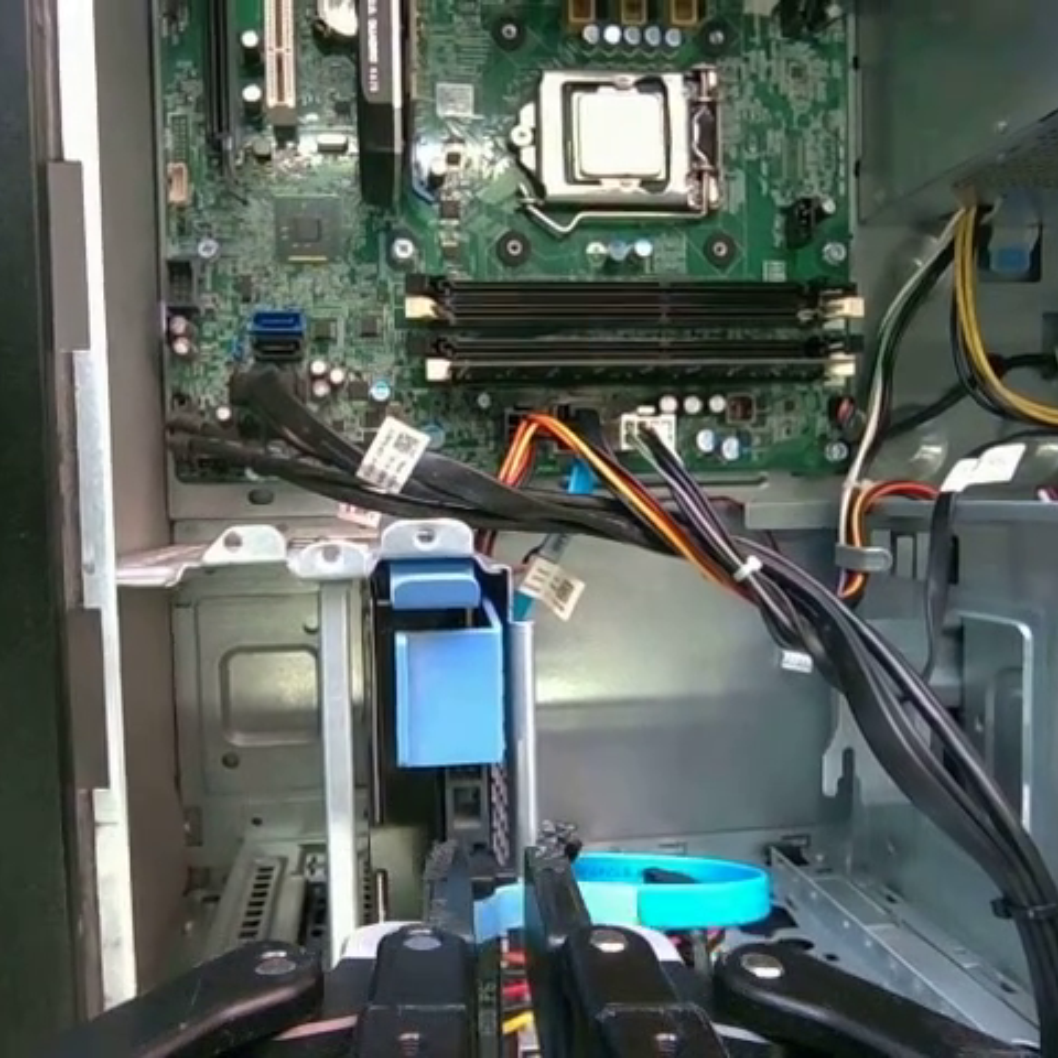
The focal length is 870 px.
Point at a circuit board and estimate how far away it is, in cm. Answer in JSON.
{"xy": [274, 230], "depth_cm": 29.9}
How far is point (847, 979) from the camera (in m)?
0.10
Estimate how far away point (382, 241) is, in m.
0.30
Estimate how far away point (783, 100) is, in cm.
31.5
